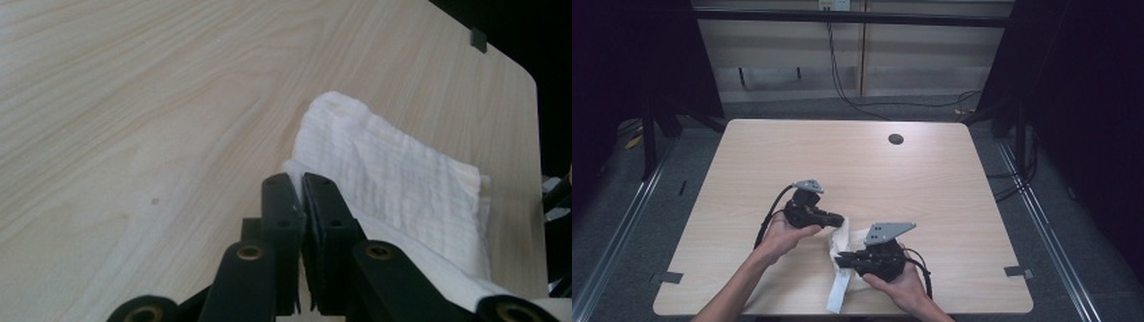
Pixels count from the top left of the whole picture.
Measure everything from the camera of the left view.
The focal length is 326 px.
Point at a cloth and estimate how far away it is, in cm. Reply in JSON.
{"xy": [388, 170], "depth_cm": 21.5}
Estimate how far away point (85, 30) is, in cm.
19.0
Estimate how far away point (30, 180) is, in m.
0.139
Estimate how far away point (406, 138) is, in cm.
23.8
